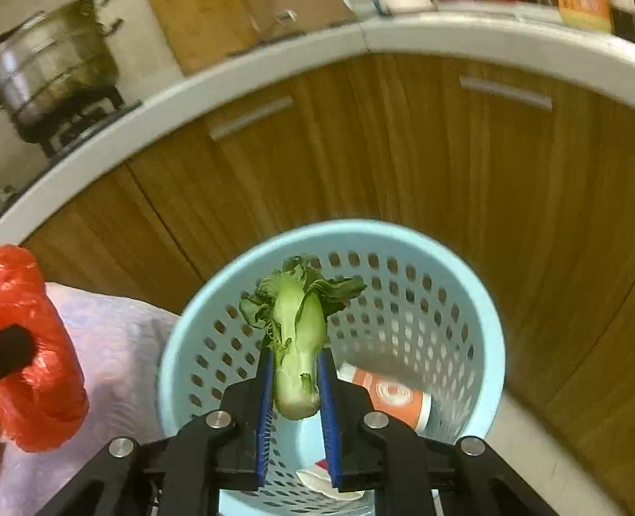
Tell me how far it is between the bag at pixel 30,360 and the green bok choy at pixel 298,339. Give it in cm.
11.4 centimeters
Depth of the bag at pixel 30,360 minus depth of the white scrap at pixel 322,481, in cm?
-18.8 centimeters
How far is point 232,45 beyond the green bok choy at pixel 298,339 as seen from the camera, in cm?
67.6 centimeters
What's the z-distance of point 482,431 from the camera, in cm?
14.1 centimeters
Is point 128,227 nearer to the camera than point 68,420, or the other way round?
point 68,420
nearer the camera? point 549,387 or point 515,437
point 549,387
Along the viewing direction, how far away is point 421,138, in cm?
53.0 centimeters
